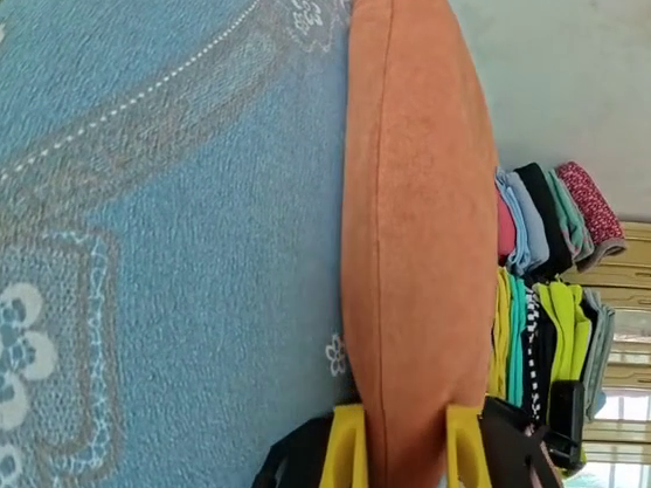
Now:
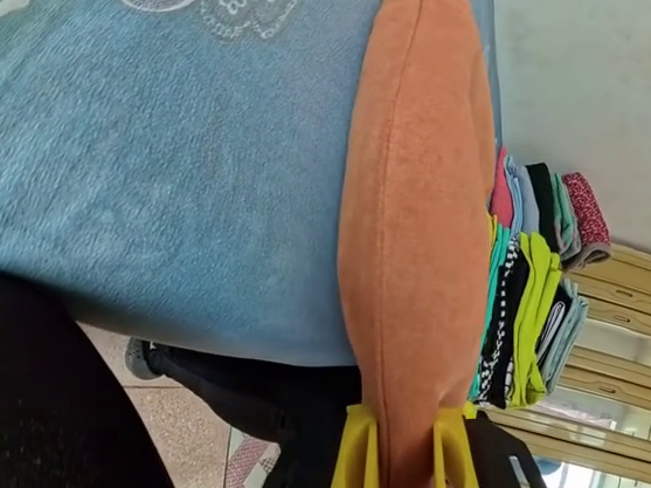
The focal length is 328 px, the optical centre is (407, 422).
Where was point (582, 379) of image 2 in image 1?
[619, 375]
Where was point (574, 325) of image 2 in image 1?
[605, 339]
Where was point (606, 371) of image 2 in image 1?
[641, 361]
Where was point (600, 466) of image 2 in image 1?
[648, 459]
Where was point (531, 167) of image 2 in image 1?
[521, 171]
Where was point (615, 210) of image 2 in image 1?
[617, 188]
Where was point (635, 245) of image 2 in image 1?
[644, 218]
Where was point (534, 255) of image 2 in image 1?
[558, 309]
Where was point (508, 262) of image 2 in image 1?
[532, 325]
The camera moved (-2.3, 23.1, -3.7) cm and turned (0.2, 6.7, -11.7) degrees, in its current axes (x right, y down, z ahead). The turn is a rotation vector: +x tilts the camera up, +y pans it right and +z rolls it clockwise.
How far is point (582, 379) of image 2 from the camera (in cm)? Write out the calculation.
Match in image 1: (619, 375)
Lens distortion: too large to triangulate
Estimated depth ≈ 185.6 cm
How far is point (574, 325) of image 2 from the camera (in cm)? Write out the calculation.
Match in image 1: (605, 339)
Lens distortion: too large to triangulate
Estimated depth ≈ 115.7 cm
